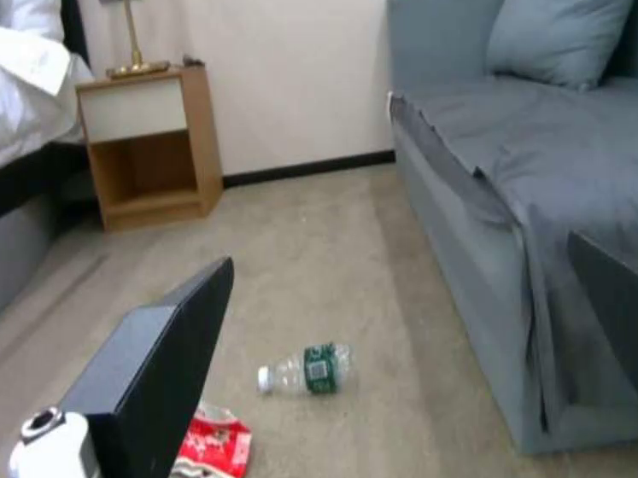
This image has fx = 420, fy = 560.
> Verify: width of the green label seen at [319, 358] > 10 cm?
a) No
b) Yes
a)
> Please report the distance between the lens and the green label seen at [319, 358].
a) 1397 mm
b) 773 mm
b)
